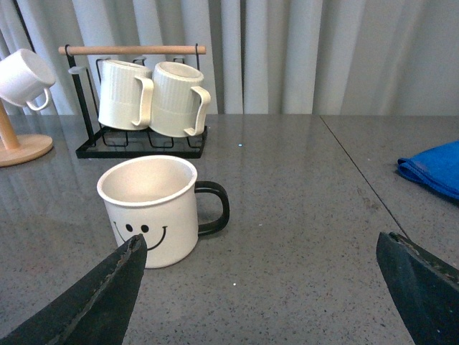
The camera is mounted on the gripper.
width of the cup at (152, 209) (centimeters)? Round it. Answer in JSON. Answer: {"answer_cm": 11}
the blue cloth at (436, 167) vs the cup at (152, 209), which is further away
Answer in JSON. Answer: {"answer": "blue cloth"}
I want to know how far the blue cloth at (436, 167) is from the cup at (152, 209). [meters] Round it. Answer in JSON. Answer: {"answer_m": 0.42}
